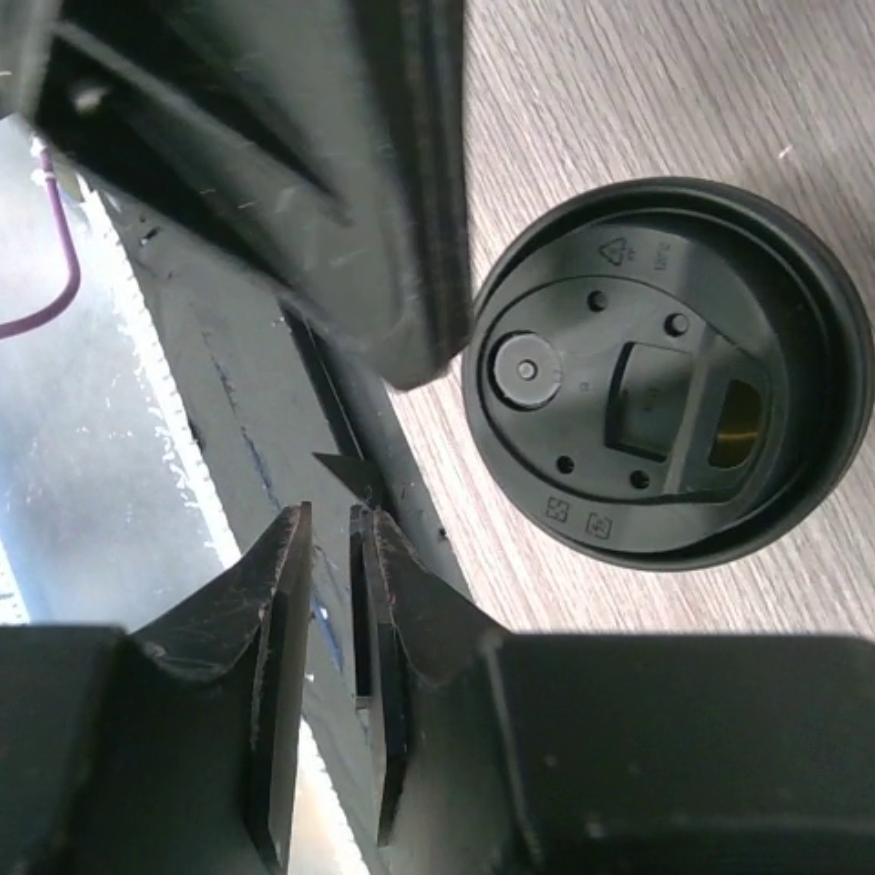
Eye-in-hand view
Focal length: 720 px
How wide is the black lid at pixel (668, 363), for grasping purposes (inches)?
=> 3.4
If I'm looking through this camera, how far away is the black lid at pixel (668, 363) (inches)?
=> 5.8
